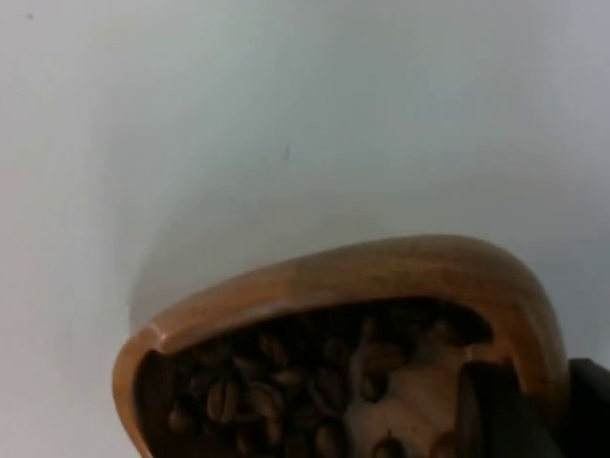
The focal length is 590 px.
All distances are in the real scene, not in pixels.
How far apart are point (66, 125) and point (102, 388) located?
0.069m

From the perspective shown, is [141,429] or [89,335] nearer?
[141,429]

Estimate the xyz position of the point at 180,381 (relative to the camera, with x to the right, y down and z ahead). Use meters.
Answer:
(-0.028, 0.035, 0.133)

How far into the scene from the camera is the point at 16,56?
5.65 inches

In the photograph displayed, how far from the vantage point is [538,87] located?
0.142 meters

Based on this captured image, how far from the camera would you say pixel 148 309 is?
0.153m

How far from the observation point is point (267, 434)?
0.133 m

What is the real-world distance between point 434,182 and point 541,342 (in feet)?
0.172

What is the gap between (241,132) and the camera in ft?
0.476

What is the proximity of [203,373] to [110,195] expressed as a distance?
5.1cm

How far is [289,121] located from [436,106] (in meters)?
0.035

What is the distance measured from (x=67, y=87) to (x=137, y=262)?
0.046 m

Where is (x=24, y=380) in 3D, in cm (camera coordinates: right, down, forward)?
(-7.5, 4.0, 15.7)

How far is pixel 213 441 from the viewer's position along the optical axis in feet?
0.439

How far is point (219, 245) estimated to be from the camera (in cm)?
15.0

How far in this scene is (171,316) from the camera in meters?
0.126

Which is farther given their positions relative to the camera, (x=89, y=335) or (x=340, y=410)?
(x=89, y=335)

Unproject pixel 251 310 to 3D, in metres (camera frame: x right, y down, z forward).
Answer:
(-0.011, 0.017, 0.119)

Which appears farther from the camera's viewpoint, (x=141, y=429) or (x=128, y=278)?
(x=128, y=278)

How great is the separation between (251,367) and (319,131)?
0.193 feet

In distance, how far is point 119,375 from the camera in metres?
0.132
